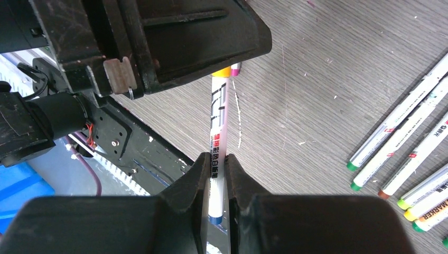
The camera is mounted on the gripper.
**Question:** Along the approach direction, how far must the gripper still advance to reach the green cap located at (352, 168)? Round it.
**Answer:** 0.03 m.

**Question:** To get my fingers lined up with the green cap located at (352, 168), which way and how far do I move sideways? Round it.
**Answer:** Right: 0.13 m.

